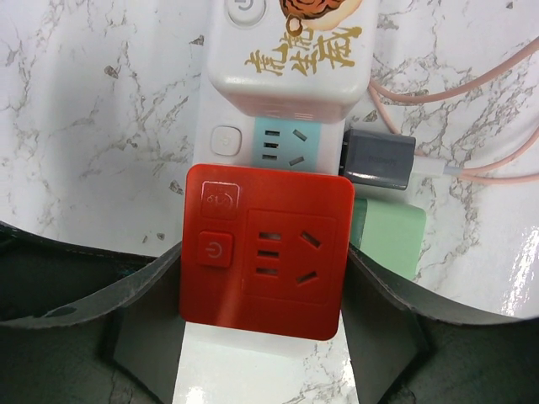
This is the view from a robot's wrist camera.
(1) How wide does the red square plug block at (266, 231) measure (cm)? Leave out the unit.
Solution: 5.7
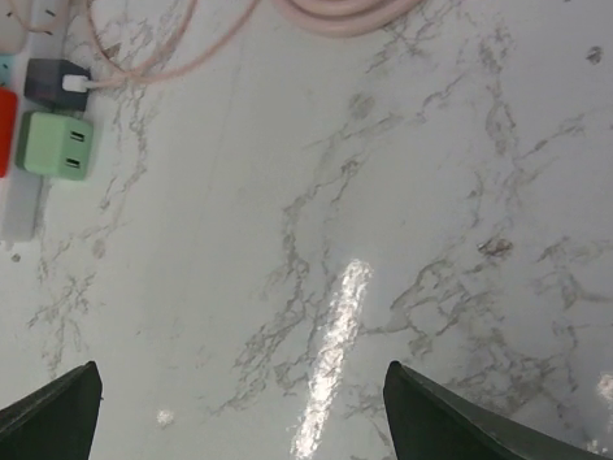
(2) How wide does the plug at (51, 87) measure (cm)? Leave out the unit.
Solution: 4.0
